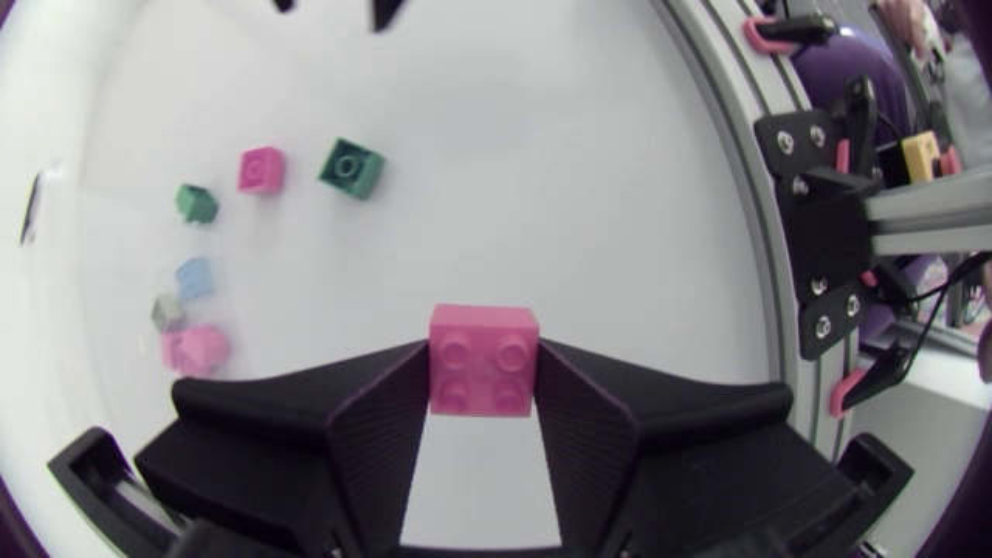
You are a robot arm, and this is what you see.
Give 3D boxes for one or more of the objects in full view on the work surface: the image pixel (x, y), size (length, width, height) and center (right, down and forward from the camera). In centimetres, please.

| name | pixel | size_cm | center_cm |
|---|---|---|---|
| green toy brick | [354, 169] | [3.6, 3.0, 2.3] | [-9.1, -6.9, 20.6] |

